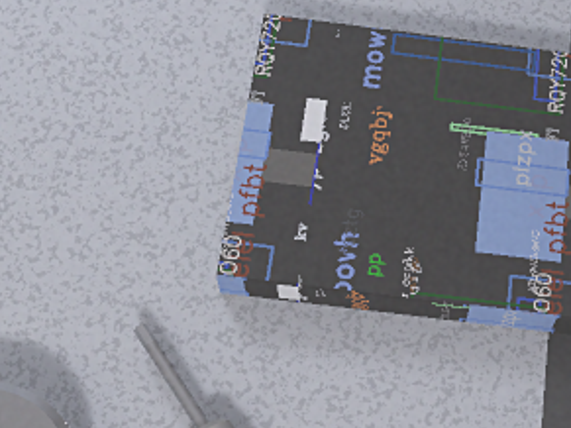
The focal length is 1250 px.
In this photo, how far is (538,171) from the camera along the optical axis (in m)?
0.583

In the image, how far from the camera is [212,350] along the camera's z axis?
575 millimetres

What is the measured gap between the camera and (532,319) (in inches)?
22.01

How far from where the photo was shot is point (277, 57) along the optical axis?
2.015 ft

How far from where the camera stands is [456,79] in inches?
23.85

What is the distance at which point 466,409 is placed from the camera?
1.831 feet

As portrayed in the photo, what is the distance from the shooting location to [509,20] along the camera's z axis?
0.644 meters

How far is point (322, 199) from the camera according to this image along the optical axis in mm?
582

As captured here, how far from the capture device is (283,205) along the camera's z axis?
0.581 m
